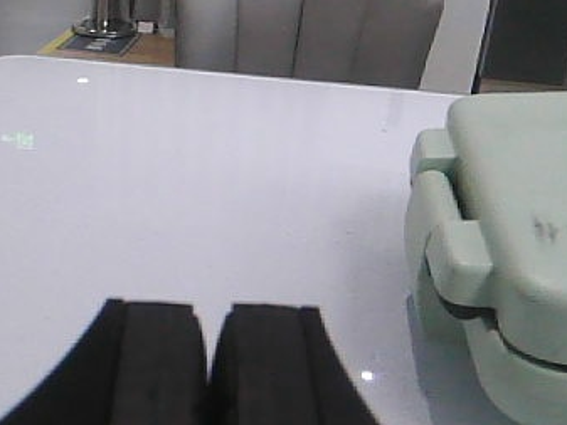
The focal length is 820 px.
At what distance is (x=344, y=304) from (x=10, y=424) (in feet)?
1.399

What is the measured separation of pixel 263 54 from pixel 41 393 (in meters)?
1.574

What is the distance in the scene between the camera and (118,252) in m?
0.532

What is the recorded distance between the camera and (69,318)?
18.01 inches

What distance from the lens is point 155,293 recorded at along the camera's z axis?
492mm

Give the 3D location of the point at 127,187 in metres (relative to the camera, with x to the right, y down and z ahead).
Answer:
(-0.120, -0.019, 0.626)

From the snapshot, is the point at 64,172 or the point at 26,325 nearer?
the point at 26,325

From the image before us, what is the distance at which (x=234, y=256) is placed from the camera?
0.544 metres

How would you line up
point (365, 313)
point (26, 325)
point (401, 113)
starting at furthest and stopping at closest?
point (401, 113), point (365, 313), point (26, 325)

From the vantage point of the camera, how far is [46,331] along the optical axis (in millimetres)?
443

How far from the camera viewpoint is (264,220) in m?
0.597

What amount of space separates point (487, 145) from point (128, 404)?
1.373 ft

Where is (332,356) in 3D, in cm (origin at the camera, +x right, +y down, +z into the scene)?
(0.6, 1.8, 10.2)

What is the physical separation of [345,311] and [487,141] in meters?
0.128

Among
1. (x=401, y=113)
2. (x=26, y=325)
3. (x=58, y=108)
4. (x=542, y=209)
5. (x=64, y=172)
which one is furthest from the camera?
(x=401, y=113)

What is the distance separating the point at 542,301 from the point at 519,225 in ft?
0.172

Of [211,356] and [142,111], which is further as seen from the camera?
[142,111]

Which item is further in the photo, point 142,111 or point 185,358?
point 142,111

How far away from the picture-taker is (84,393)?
0.290 feet

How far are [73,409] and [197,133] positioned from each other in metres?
0.670

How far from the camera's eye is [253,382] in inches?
3.68

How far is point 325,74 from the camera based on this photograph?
5.359 ft

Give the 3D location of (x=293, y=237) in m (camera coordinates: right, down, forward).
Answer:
(0.007, 0.017, 0.576)
